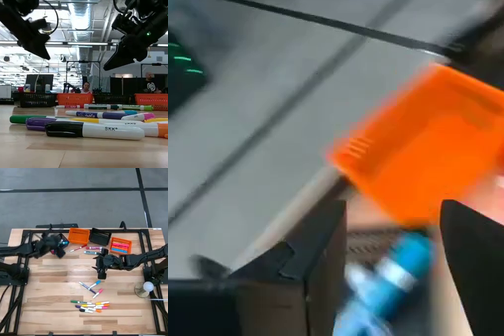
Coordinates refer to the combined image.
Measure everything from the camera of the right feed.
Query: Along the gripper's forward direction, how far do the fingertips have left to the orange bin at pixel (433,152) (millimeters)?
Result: That'd be 225 millimeters.
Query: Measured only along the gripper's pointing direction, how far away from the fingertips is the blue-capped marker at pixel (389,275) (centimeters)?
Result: Approx. 10.0 centimeters.
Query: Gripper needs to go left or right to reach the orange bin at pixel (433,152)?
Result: Right.
